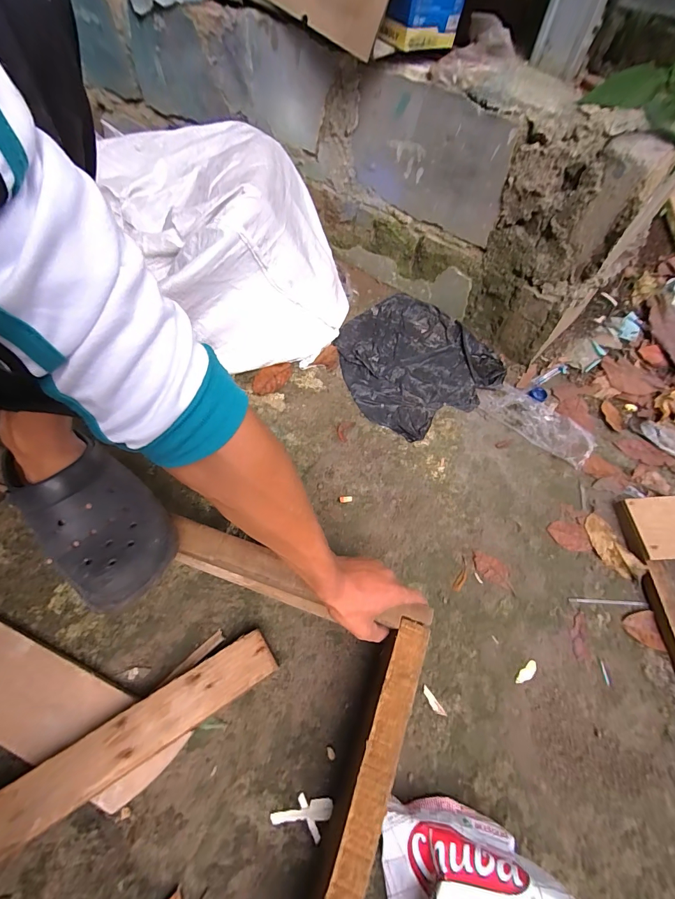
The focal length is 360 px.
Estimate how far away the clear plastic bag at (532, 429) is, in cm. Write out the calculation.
Edge pixels: (479, 391), (589, 458)
Physical size ≈ 25.5 cm
Size in pixels = √((589 − 479)² + (458 − 391)²) = 129 px
Depth = focal length × physical size ÷ size in pixels = 360 × 25.5 ÷ 129 = 71.2 cm
